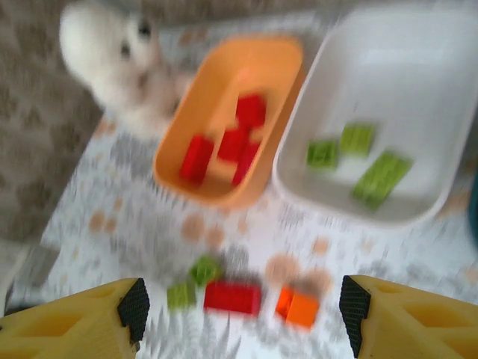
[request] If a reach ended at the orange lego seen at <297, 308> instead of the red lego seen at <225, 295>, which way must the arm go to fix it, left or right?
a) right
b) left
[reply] b)
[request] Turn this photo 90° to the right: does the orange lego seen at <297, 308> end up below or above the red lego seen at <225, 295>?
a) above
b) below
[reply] b)
